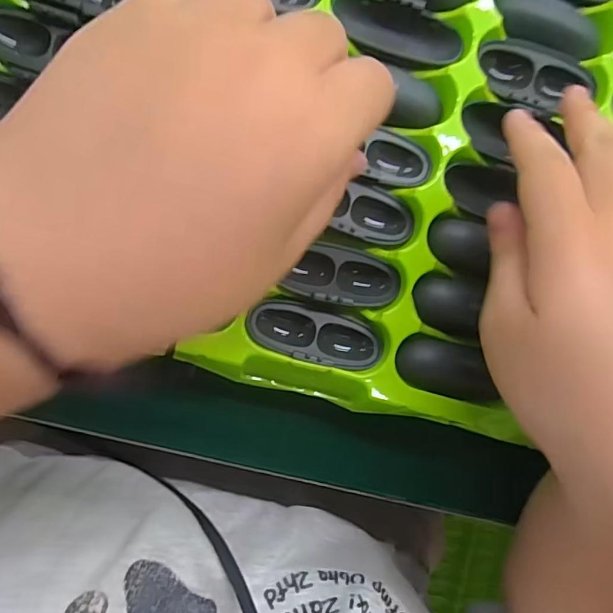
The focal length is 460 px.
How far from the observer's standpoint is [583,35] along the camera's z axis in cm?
23.8

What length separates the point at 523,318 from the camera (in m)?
0.169

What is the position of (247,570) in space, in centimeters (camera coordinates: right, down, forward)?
(-2.8, 12.3, 21.9)

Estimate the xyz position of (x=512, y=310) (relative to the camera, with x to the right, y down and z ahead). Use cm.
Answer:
(7.8, 0.1, 17.3)

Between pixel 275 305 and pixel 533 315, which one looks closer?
pixel 533 315

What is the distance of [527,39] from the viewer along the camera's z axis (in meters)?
0.240

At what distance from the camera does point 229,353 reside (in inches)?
8.45

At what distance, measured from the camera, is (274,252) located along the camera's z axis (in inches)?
5.29

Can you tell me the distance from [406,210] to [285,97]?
0.443 ft

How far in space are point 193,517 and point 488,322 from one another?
0.556 feet

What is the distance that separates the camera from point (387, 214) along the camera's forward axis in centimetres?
23.4

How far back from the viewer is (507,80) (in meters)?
0.238

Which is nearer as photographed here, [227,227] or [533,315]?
[227,227]

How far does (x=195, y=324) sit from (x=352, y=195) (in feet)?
0.410

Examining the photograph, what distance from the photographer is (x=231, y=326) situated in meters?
0.216

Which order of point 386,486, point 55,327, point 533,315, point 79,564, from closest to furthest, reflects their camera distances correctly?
1. point 55,327
2. point 533,315
3. point 79,564
4. point 386,486

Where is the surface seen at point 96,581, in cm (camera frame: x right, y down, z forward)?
(-8.7, 11.3, 19.5)

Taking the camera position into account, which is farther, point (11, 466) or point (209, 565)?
point (11, 466)

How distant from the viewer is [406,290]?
227 mm

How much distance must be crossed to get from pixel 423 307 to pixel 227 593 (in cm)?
16.5

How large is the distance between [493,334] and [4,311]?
15.8cm

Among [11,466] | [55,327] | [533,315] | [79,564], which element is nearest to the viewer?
[55,327]

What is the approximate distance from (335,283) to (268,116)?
0.123 m
